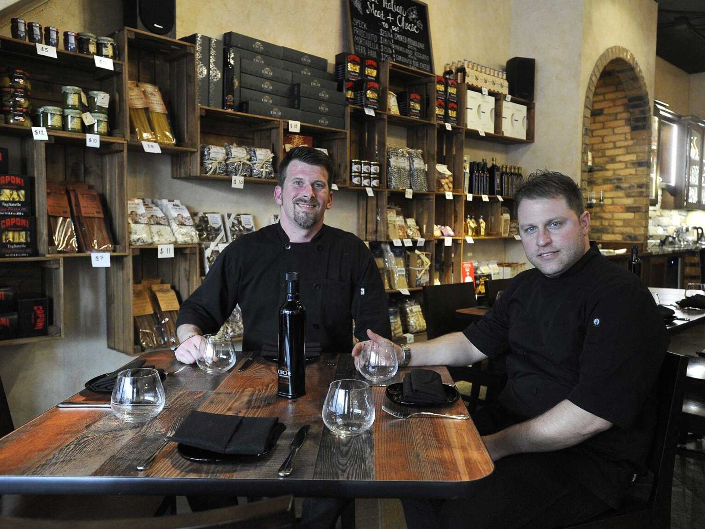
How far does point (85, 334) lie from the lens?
305cm

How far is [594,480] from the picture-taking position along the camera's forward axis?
1515 mm

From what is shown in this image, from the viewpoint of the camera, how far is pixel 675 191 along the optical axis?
8730mm

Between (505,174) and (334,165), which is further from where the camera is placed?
(505,174)

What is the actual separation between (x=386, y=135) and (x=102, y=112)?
209 centimetres

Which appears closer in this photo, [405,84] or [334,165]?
[334,165]

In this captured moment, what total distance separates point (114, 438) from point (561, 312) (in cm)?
130

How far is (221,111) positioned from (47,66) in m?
0.87

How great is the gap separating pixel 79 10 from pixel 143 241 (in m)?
1.24

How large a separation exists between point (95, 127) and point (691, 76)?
1051 cm

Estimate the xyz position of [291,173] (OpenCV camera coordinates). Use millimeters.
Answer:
(-264, -395, 2436)

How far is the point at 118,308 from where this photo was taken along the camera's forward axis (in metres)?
2.97

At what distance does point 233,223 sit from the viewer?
11.6ft

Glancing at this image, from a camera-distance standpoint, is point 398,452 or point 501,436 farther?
point 501,436

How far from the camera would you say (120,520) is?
70cm

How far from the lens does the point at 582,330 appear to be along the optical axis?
168 centimetres

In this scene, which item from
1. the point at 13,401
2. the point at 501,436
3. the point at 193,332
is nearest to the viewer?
the point at 501,436

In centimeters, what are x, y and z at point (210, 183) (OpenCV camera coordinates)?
(-89, -51, 351)

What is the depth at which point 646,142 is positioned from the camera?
264 inches

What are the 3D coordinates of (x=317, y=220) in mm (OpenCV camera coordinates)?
(-151, -189, 2422)

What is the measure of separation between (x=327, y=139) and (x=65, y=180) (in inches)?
70.6

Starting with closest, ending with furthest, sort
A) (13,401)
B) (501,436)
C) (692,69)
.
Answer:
1. (501,436)
2. (13,401)
3. (692,69)

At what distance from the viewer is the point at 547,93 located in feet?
18.6
